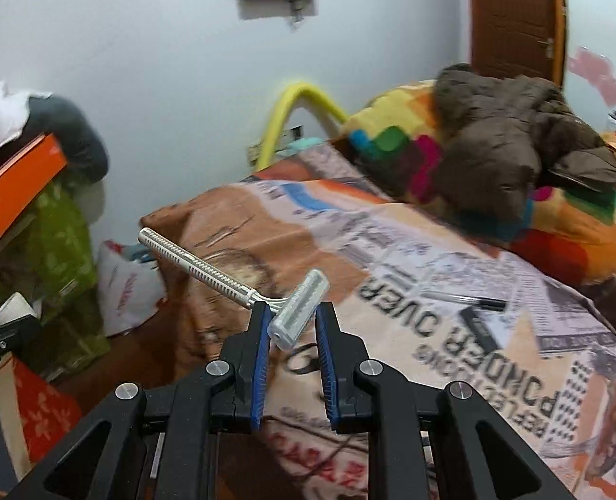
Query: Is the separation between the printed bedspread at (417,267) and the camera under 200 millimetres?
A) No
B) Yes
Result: A)
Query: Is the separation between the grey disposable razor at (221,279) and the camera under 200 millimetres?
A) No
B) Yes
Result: B)
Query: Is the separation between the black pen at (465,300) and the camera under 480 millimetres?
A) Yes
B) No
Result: A)
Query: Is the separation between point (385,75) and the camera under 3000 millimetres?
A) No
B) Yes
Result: B)
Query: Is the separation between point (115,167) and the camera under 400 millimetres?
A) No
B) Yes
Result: A)
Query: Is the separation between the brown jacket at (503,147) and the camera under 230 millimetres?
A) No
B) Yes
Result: A)
